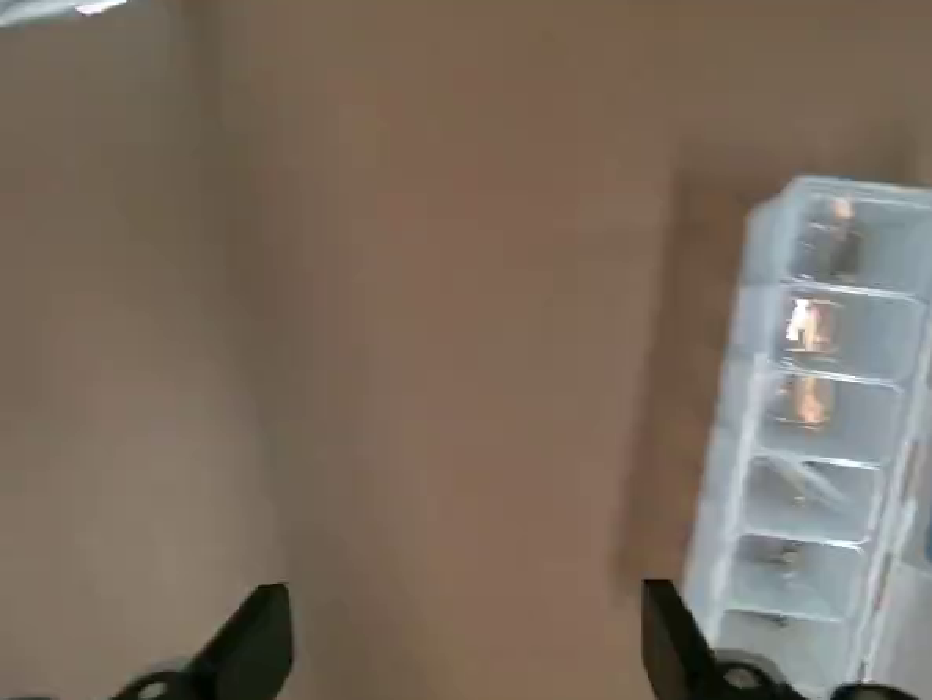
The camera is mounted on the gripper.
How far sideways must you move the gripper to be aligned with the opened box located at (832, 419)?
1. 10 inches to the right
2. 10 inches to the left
1. 10 inches to the right
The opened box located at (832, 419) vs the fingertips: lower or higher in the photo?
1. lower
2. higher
2. higher
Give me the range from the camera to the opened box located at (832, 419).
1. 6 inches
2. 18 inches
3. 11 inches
2. 18 inches
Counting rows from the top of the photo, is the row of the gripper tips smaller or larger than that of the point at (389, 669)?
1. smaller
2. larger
1. smaller
